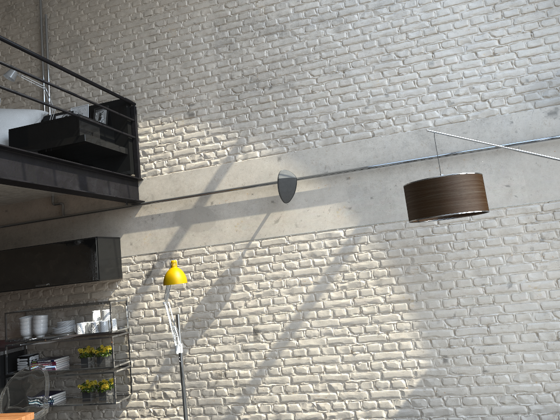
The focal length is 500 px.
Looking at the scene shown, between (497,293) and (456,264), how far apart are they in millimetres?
391

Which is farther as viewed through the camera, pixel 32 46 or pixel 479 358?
pixel 32 46

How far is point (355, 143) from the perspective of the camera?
4.56 metres

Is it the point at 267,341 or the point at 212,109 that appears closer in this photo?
the point at 267,341

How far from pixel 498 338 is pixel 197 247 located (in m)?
2.80

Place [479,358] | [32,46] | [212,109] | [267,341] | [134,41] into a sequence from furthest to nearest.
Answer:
[32,46]
[134,41]
[212,109]
[267,341]
[479,358]

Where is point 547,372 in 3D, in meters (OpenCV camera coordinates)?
(2.11, 1.28, 4.01)

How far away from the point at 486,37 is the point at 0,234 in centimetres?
543

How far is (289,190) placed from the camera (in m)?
4.46

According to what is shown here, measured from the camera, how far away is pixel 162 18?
5.24m

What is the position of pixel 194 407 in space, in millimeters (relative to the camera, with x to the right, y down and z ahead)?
(-811, 1860, 4825)

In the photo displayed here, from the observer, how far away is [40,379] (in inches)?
145

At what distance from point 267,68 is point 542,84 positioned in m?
2.46

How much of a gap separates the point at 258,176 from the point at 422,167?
1527mm

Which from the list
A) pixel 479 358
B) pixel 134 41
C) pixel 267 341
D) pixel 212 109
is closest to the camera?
pixel 479 358

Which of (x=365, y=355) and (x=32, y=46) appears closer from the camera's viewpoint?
(x=365, y=355)

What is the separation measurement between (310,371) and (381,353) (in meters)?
0.66

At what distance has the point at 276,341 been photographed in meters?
4.64

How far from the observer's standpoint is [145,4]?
5.33 meters

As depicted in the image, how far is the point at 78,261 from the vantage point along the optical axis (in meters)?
4.84

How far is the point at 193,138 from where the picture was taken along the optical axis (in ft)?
16.5

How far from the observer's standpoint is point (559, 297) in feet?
13.2

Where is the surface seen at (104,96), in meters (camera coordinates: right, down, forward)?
(-1.92, -1.23, 5.37)
